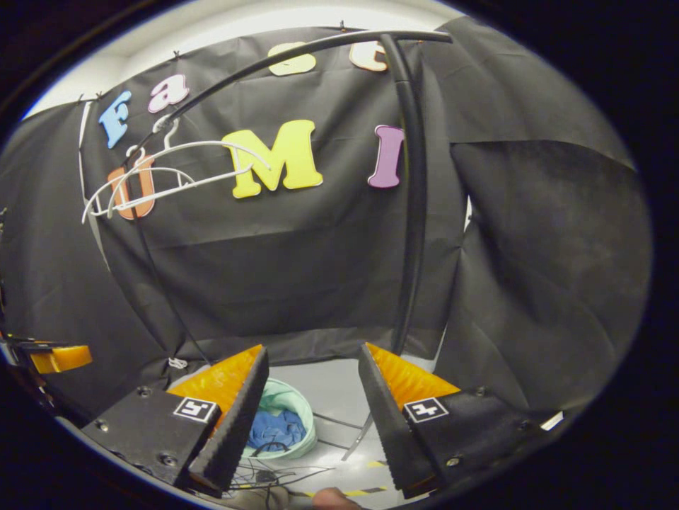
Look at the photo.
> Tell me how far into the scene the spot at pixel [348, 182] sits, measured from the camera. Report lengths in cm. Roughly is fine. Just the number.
84
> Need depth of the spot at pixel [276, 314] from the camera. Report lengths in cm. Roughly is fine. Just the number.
114
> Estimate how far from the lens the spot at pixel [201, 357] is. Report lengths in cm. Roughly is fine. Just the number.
94
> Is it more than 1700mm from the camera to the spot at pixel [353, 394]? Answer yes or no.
No.
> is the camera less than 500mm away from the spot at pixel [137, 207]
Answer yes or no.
No.
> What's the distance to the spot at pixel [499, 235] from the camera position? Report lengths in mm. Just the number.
667
